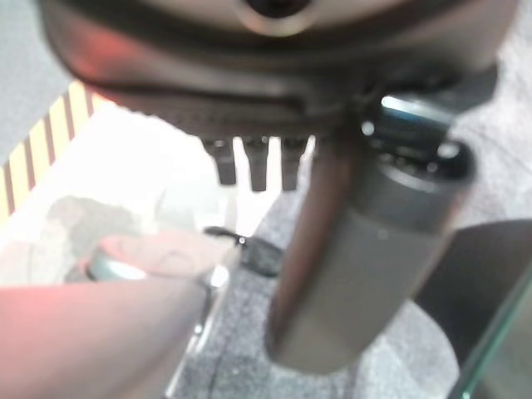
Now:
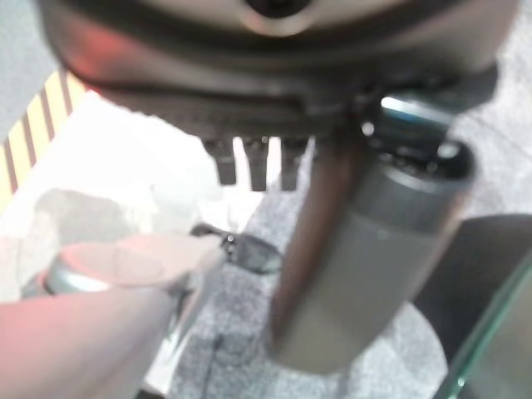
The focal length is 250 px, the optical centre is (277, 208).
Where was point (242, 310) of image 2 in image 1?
[250, 313]
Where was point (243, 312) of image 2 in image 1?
[251, 315]
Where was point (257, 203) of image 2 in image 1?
[267, 207]
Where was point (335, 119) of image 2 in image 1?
on the gripper
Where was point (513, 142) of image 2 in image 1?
[514, 157]
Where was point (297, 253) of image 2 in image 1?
on the gripper
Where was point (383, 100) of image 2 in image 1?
on the gripper
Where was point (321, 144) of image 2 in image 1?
on the gripper
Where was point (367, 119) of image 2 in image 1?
on the gripper
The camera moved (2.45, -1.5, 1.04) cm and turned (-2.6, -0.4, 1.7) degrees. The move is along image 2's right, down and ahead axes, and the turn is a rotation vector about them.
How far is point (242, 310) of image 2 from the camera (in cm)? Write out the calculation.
In image 1: (250, 313)
Lens distortion: small
With the camera's turn undone = (250, 313) rotated by (2.6, 0.4, -1.7) degrees = (255, 301)
Disparity in x = 255 - 242 = 13 px
Pixels from centre = 255 - 277 = -22 px
Depth = (focal length * move right - pixels from centre * move ahead) / disparity = (250 * 2.45 - (-22) * 1.04) / 13 = (612.5 - (-22.88)) / 13 = 635.38 / 13 = 48.9 cm
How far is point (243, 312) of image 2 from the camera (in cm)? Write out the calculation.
In image 1: (251, 315)
Lens distortion: small
With the camera's turn undone = (251, 315) rotated by (2.6, 0.4, -1.7) degrees = (256, 302)
Disparity in x = 256 - 243 = 13 px
Pixels from centre = 256 - 277 = -21 px
Depth = (focal length * move right - pixels from centre * move ahead) / disparity = (250 * 2.45 - (-21) * 1.04) / 13 = (612.5 - (-21.84)) / 13 = 634.34 / 13 = 48.8 cm
